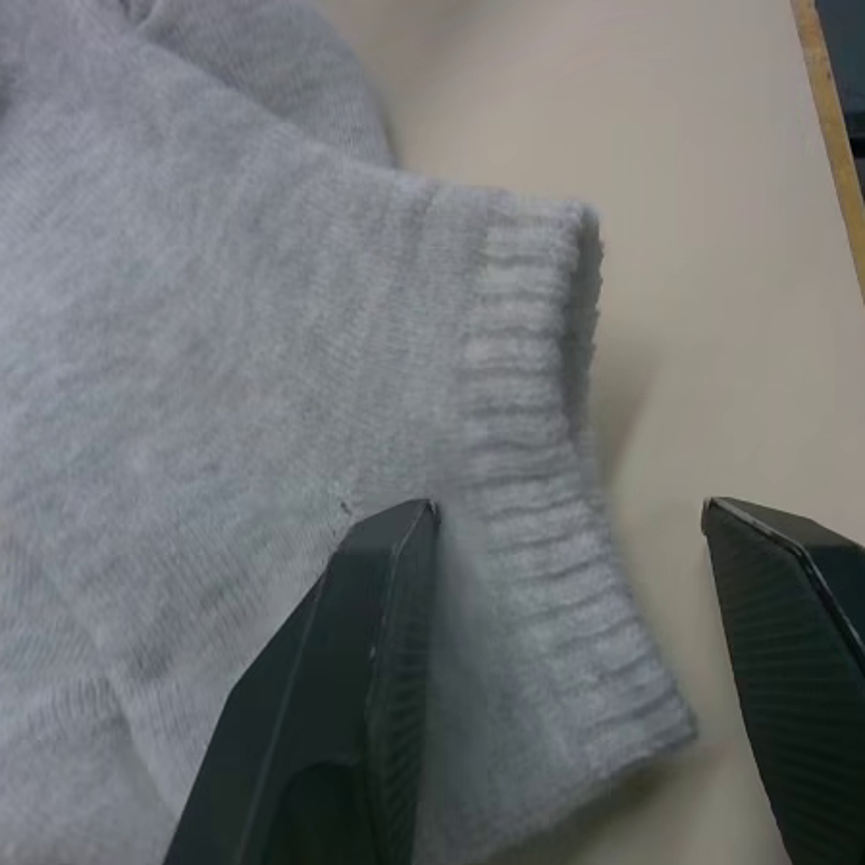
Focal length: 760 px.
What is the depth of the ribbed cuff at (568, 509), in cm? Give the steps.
True size ~ 7.4 cm
Endpoints: (540, 202), (596, 796)
Size in pixels = sqrt((596 - 540)**2 + (796 - 202)**2) = 597 px
Depth = focal length * true size / size in pixels = 760 * 7.4 / 597 = 9.4 cm
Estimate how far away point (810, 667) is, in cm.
7.1
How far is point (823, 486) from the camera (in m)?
0.109
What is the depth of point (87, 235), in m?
0.118
